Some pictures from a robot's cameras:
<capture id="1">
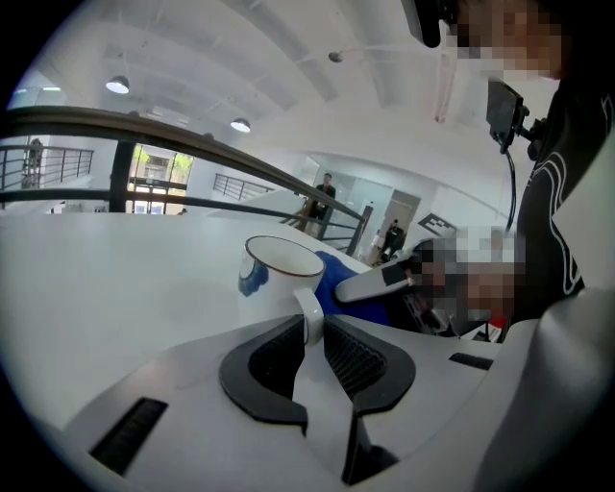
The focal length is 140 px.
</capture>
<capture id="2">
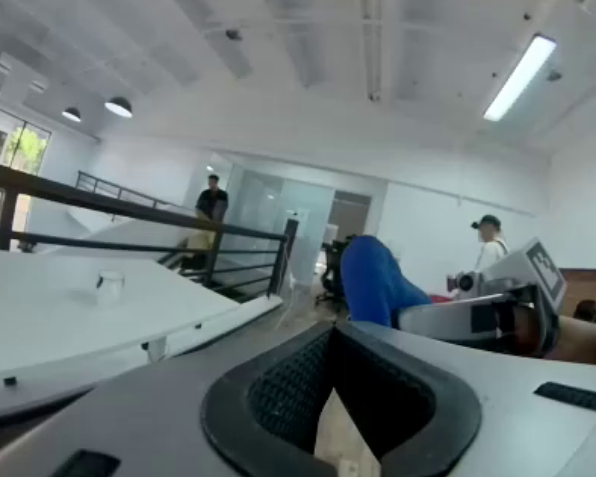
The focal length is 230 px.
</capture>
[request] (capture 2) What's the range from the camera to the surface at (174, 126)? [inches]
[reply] 166.0 inches
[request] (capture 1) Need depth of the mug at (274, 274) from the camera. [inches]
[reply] 4.5 inches
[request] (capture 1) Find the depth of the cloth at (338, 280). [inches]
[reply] 6.5 inches
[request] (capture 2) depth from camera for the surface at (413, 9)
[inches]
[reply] 58.8 inches
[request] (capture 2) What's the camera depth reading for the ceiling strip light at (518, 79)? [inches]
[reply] 51.0 inches
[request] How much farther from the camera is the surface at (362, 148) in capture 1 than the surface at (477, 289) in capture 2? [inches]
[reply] 98.0 inches
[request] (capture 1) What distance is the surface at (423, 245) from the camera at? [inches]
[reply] 5.6 inches
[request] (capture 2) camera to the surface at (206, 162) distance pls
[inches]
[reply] 183.7 inches
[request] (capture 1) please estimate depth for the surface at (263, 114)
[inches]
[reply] 148.7 inches
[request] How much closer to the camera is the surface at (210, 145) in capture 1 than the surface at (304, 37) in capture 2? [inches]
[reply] 80.9 inches
